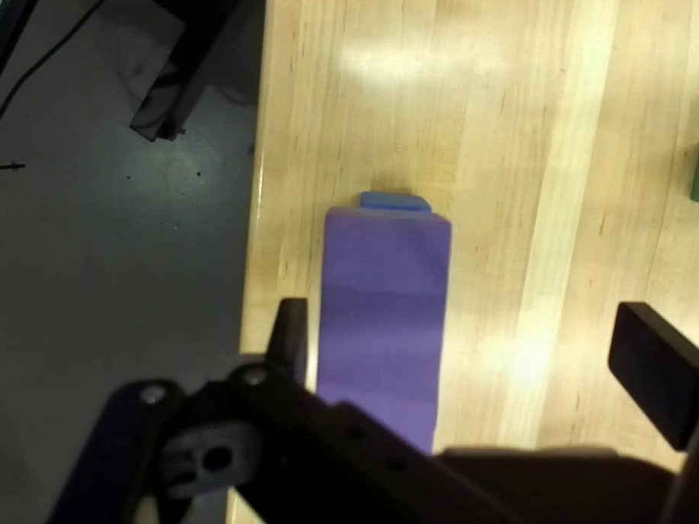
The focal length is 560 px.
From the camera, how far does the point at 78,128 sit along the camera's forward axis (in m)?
1.323

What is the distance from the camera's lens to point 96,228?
4.483 feet

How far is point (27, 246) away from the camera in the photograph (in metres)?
1.377

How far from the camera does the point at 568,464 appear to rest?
93mm

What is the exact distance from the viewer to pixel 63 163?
1339 millimetres

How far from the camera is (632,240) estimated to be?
13.77 inches

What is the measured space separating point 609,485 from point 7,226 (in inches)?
61.13

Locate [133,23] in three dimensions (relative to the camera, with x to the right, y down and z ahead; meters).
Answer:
(-0.490, -0.543, 1.276)

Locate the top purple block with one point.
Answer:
(382, 290)

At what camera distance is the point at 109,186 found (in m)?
1.348

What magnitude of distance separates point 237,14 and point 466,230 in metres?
1.123

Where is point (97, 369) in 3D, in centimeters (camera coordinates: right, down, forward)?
(-64.1, 27.5, 143.3)

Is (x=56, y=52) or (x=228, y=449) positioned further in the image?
(x=56, y=52)

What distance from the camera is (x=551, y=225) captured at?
0.349m

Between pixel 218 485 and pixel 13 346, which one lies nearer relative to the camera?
pixel 218 485

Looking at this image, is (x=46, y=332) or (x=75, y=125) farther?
(x=46, y=332)

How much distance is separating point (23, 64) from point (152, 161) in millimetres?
354

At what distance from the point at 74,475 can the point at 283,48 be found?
0.970ft
